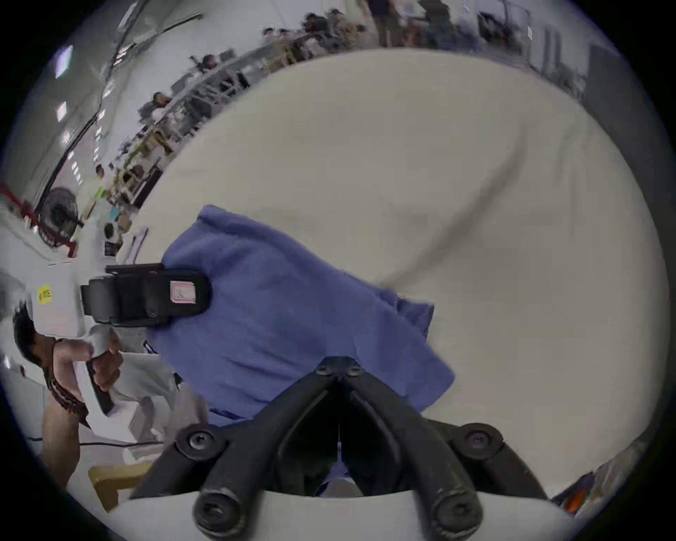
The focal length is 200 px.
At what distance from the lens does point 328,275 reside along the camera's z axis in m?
0.192

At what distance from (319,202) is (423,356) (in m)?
0.211

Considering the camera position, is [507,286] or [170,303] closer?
[507,286]

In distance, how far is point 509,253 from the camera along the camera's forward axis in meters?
0.160

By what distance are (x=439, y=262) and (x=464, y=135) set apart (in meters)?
0.247

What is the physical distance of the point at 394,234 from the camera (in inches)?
8.01

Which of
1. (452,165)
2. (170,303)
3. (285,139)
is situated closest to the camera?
(170,303)

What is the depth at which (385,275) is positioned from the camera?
7.45 inches

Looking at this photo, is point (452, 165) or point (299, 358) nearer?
point (299, 358)

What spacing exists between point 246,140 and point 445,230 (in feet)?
1.668

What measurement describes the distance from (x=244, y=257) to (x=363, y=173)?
0.185 metres

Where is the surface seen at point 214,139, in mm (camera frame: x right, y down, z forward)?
(-438, -464, 519)

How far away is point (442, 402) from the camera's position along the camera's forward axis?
0.441 feet

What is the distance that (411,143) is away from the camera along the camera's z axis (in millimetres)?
252

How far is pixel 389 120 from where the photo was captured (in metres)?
0.289

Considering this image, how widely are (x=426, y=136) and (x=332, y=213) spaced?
205 millimetres

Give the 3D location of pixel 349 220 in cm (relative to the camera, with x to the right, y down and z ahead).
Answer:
(1.4, -5.8, 22.5)

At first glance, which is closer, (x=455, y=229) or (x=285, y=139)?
(x=455, y=229)

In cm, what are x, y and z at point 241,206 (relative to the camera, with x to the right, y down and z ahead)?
(-15.8, -10.5, 29.4)

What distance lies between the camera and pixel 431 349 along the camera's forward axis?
15.1 cm

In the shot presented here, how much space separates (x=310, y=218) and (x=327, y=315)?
123 millimetres

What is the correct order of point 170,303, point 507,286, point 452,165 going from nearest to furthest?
point 507,286, point 170,303, point 452,165

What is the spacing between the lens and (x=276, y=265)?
0.655 feet
